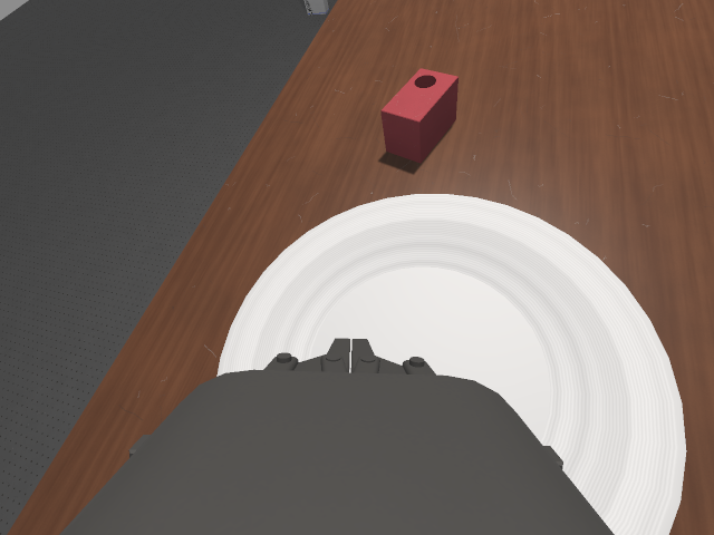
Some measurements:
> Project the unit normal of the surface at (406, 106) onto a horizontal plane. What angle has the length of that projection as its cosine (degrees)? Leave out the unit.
90
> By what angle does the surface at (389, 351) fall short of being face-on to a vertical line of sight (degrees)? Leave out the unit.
0
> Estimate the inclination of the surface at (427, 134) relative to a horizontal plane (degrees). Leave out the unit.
90
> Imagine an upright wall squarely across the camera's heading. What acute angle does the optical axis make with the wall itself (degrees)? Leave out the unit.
33
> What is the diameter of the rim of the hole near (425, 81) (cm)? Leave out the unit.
1.8
